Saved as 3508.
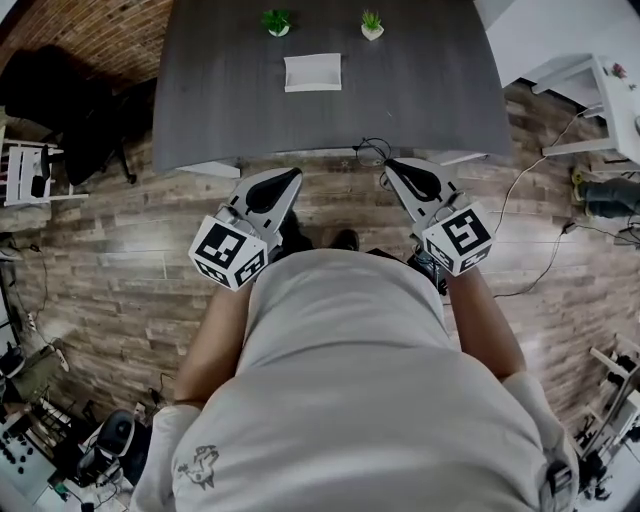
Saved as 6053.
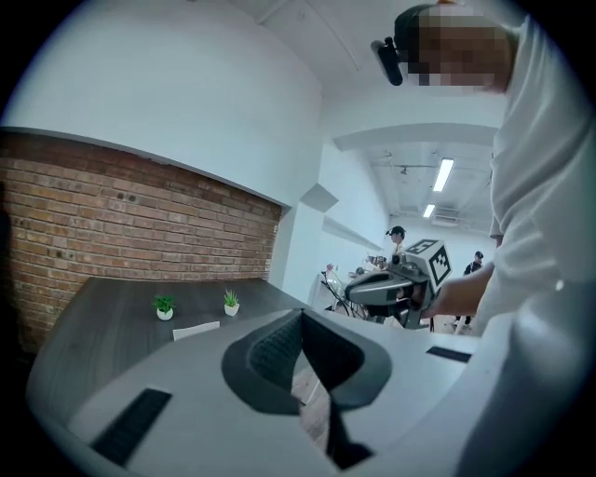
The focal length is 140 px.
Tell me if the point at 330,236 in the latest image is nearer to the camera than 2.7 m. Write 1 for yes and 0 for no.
1

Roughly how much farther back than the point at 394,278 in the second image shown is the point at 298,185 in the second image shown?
0.94 m

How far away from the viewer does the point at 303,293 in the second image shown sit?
1.38 m

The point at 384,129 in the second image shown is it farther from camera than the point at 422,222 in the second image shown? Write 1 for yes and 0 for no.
0

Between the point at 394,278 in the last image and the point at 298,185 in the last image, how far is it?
1.08 m

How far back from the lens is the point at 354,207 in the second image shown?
2.16 m

